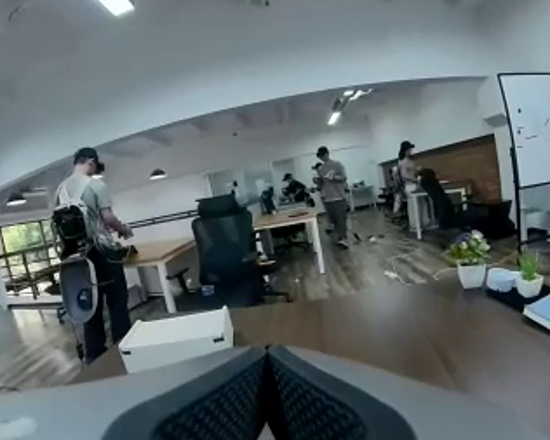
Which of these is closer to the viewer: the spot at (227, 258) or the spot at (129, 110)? spot at (227, 258)
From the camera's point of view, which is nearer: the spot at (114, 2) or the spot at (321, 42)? spot at (114, 2)
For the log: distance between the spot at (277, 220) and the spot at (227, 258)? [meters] 1.43
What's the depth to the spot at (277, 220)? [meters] 3.38
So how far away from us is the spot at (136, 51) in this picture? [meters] 2.86
